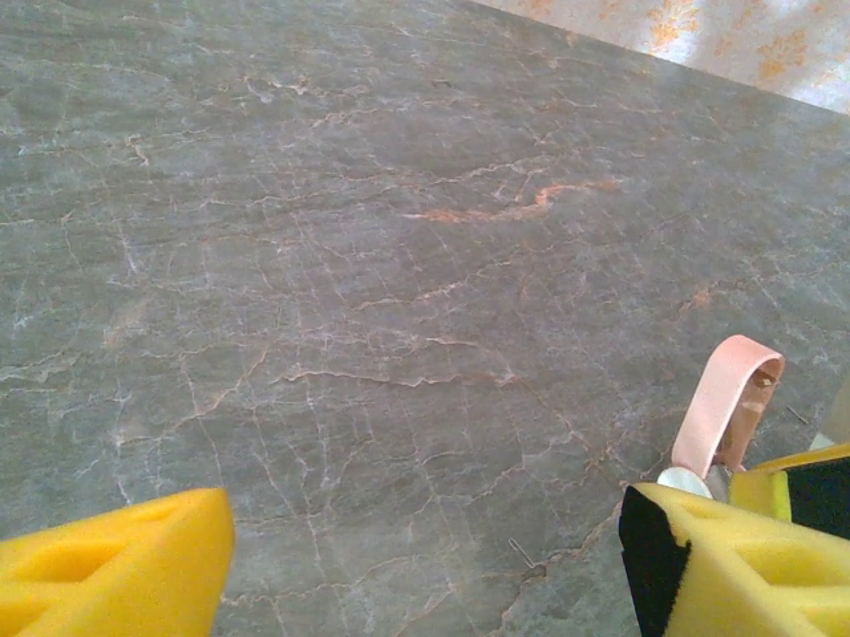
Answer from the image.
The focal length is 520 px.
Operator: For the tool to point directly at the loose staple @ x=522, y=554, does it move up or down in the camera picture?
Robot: Down.
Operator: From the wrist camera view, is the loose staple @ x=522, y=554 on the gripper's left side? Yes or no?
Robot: No.
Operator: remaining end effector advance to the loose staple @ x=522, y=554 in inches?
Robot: 2.5 inches.
